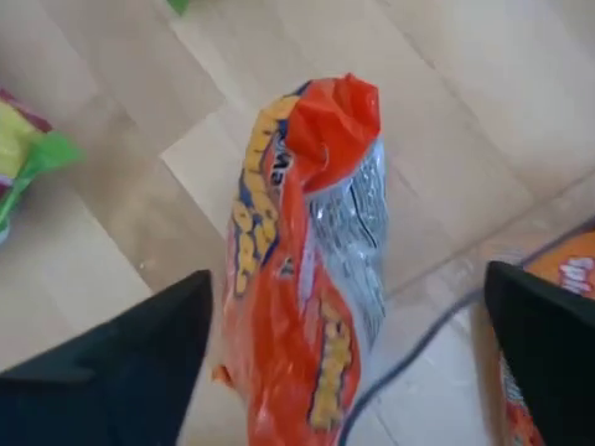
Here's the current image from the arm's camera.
Tell me the distance from the camera to the table at (x=187, y=186). I need it in centimetres. It may not be in the frame, in which case answer "not visible".
Answer: about 20.6 centimetres
